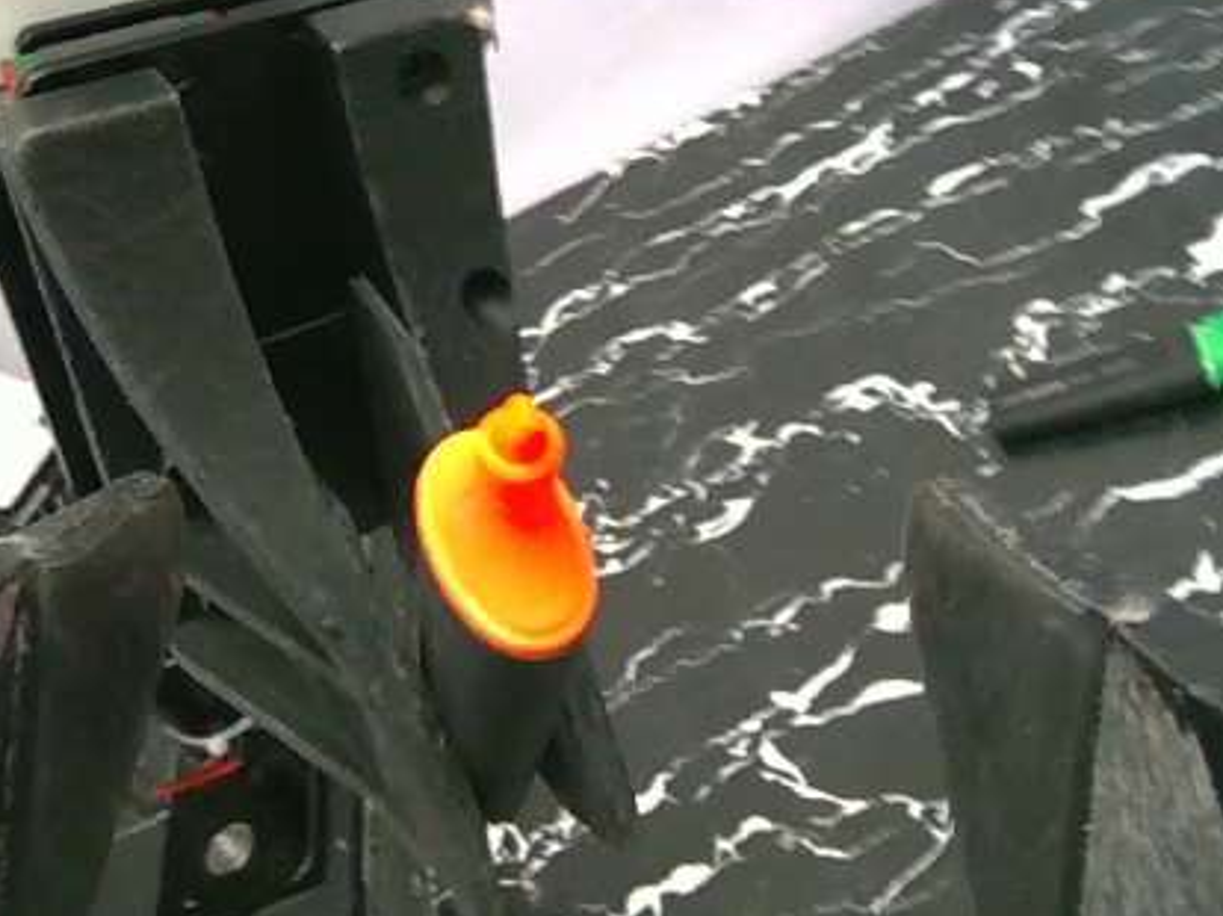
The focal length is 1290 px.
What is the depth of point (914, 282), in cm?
54.0
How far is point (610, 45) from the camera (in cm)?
70.4
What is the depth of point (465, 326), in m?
0.184
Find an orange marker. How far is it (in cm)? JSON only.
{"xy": [497, 512], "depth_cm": 13.0}
